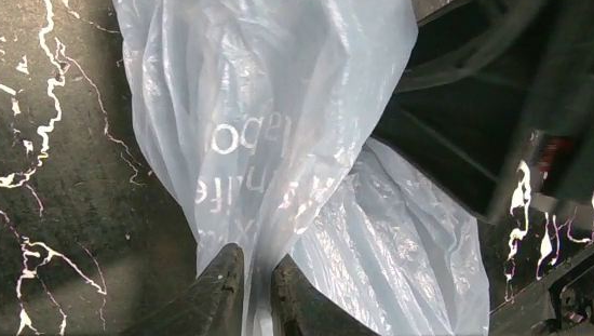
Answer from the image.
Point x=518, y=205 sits 0.348 metres from the camera.
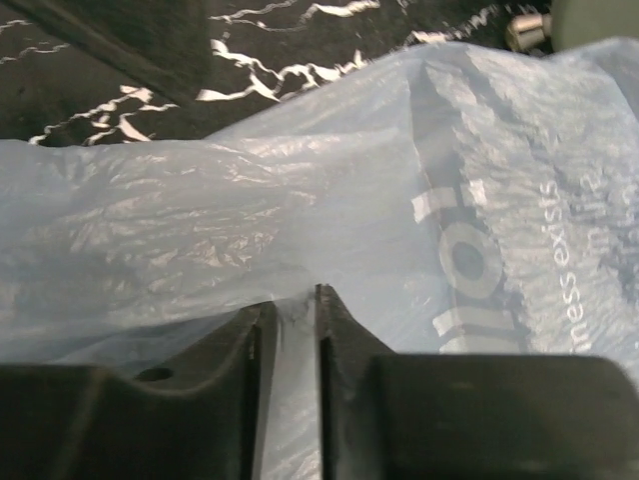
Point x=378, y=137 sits 0.193 metres from the camera.
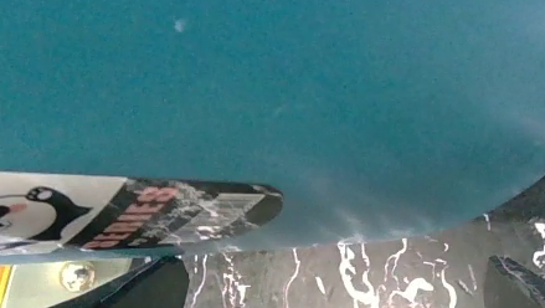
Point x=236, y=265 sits 0.346 metres from the camera.
